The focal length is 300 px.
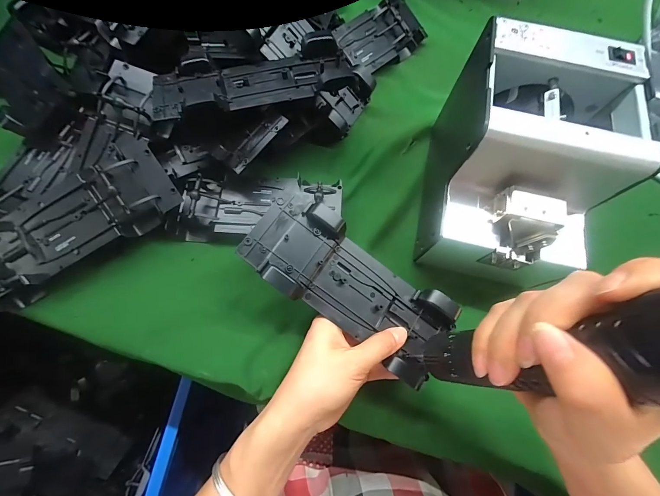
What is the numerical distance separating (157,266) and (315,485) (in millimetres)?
303

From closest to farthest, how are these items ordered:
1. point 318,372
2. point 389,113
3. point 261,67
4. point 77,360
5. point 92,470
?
1. point 318,372
2. point 261,67
3. point 389,113
4. point 92,470
5. point 77,360

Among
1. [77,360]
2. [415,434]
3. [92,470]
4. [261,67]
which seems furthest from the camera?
[77,360]

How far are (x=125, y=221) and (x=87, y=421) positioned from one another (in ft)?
1.39

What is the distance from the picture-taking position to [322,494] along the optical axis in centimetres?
32.9

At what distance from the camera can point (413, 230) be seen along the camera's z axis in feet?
1.08

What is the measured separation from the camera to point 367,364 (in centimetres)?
23.3

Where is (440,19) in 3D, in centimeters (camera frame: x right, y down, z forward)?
(16.4, -34.1, 44.9)

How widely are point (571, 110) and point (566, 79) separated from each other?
0.112 feet

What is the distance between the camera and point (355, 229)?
0.33 metres

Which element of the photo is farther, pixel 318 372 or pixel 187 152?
pixel 187 152

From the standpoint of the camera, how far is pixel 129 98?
312 mm

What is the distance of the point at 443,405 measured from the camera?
0.932ft

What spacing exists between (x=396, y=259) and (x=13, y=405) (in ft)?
2.06

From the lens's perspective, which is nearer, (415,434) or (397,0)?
(415,434)

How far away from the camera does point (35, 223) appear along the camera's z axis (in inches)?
11.06

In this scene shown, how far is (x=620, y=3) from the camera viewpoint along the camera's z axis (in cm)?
47.9

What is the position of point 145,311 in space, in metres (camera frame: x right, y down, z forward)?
(-0.189, 0.065, 0.308)

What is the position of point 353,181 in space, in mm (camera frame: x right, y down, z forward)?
(28, -79, 355)

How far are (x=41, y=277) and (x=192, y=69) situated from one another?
243 mm

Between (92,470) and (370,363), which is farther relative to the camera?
(92,470)

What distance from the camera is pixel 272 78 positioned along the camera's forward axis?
305mm

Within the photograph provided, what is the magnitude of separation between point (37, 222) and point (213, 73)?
0.714 feet
